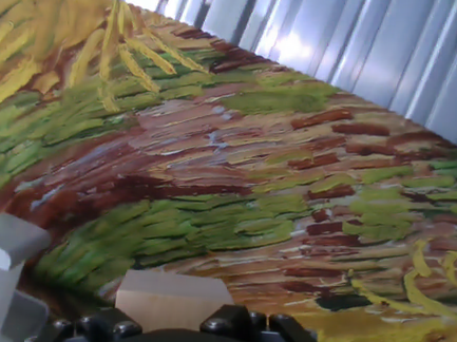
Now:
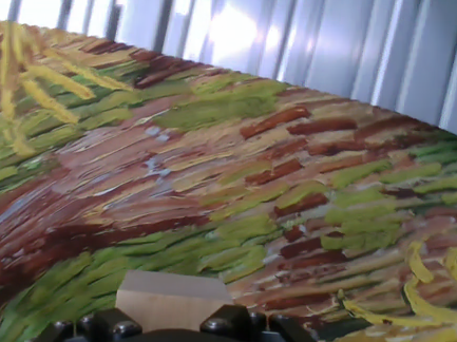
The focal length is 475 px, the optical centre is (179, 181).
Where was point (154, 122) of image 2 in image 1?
[221, 103]
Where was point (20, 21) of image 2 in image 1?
[127, 1]
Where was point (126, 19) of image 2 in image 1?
[212, 13]
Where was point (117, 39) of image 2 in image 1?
[203, 28]
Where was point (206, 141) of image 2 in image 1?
[261, 126]
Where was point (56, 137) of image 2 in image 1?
[138, 101]
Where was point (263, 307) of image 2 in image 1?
[283, 273]
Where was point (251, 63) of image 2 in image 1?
[311, 67]
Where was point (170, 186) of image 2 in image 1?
[225, 157]
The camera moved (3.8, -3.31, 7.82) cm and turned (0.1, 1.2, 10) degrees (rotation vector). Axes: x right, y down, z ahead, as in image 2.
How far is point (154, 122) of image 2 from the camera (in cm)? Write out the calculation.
Match in image 1: (221, 103)
Lens distortion: small
Without the rotation = (221, 103) rotated by (-0.1, -1.2, -10) degrees = (197, 99)
Parallax in x = 197 − 154 = 43 px
Pixels from centre = 197 − 179 = 18 px
Depth = (focal length × move right − pixels from centre × move ahead) / parallax = (475 × 3.8 − 18 × 7.82) / 43 = (1805 − 140.76) / 43 = 1664.24 / 43 = 38.7 cm
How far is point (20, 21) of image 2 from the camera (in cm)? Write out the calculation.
Match in image 1: (127, 1)
Lens distortion: small
Without the rotation = (127, 1) rotated by (-0.1, -1.2, -10) degrees = (86, 14)
Parallax in x = 86 − 20 = 66 px
Pixels from centre = 86 − 179 = -93 px
Depth = (focal length × move right − pixels from centre × move ahead) / parallax = (475 × 3.8 − (-93) × 7.82) / 66 = (1805 − (-727.26)) / 66 = 2532.26 / 66 = 38.4 cm
